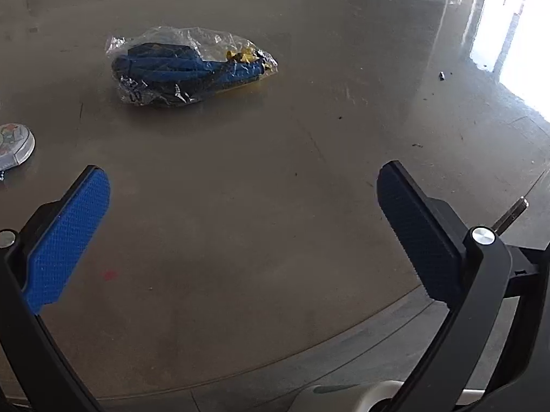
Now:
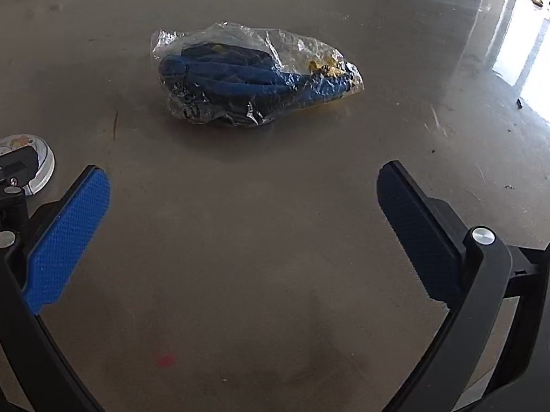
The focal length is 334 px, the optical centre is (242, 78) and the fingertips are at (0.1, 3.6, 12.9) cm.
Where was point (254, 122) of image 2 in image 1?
[183, 101]
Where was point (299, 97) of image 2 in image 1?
[217, 79]
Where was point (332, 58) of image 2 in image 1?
[246, 47]
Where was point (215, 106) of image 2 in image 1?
[152, 91]
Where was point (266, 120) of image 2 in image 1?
[193, 99]
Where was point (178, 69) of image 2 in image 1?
[124, 65]
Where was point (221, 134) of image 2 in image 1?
[160, 113]
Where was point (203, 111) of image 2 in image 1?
[144, 95]
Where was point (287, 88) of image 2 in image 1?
[206, 72]
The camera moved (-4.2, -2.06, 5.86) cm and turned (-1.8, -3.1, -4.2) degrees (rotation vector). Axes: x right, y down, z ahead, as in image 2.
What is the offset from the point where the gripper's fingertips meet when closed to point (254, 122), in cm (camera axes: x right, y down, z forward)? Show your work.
Same point in image 1: (183, 101)
Lens distortion: small
With the camera's turn undone = (183, 101) rotated by (1.8, 3.1, 4.2) degrees = (200, 87)
Shift in x = 200 - 254 = -54 px
Pixels from centre = 200 - 242 = -42 px
Depth = (focal length × move right - pixels from centre × move ahead) / shift = (334 × (-4.2) - (-42) × 5.86) / (-54) = (-1402.8 - (-246.12)) / (-54) = -1156.68 / (-54) = 21.4 cm
Right of the camera = (x - centre x) × depth / focal length = (254 - 242) × 21.4 / 334 = 0.8 cm
Down from the camera = (y - centre y) × depth / focal length = (122 - 78) × 21.4 / 334 = 2.8 cm
From the fingertips = (right, down, depth) - fingertips = (0.8, 2.8, 21.4) - (0.1, 3.6, 12.9) = (0.7, -0.8, 8.5) cm
Between the fingers? no
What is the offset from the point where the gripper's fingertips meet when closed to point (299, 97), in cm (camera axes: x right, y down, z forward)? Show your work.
Same point in image 1: (217, 79)
Lens distortion: small
With the camera's turn undone = (217, 79) rotated by (1.8, 3.1, 4.2) degrees = (235, 67)
Shift in x = 235 - 299 = -64 px
Pixels from centre = 235 - 242 = -7 px
Depth = (focal length × move right - pixels from centre × move ahead) / shift = (334 × (-4.2) - (-7) × 5.86) / (-64) = (-1402.8 - (-41.02)) / (-64) = -1361.78 / (-64) = 21.3 cm
Right of the camera = (x - centre x) × depth / focal length = (299 - 242) × 21.3 / 334 = 3.6 cm
Down from the camera = (y - centre y) × depth / focal length = (97 - 78) × 21.3 / 334 = 1.2 cm
From the fingertips = (right, down, depth) - fingertips = (3.6, 1.2, 21.3) - (0.1, 3.6, 12.9) = (3.5, -2.4, 8.4) cm
Between the fingers? no
